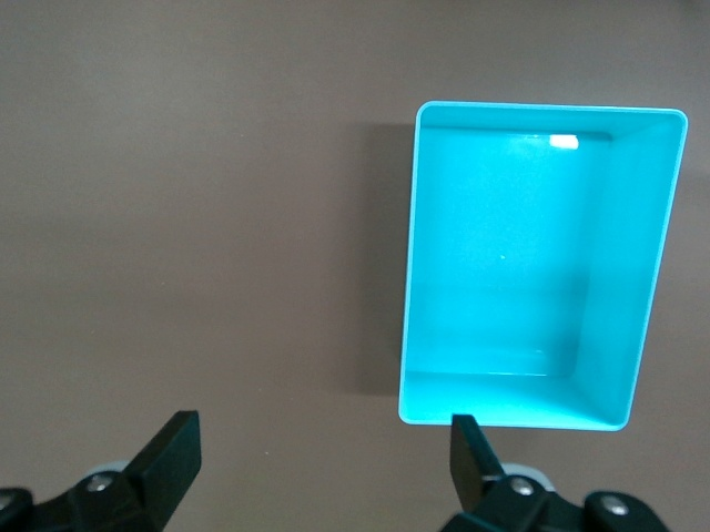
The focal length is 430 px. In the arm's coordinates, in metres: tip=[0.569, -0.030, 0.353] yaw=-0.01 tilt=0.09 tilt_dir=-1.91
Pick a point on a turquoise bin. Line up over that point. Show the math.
Turquoise bin: pixel (540, 202)
Where the gripper would land: (354, 257)
Gap right in the picture ≈ 0.213 m
Gap up in the picture ≈ 0.064 m
Picture right, in the arm's axes = (cos(yaw), sin(yaw)) = (cos(-0.01), sin(-0.01)) = (1.000, -0.010)
Picture up, in the arm's axes = (-sin(yaw), cos(yaw)) = (0.010, 1.000)
Move = gap right × picture right + gap up × picture up = 0.213 × (1.000, -0.010) + 0.064 × (0.010, 1.000) = (0.214, 0.062) m
New position = tip + move = (0.569, -0.030) + (0.214, 0.062) = (0.783, 0.032) m
Distance to move = √(0.214² + 0.062²) = 0.223 m
Lined up already (within 0.02 m)? 0.223 ≥ 0.02, so no
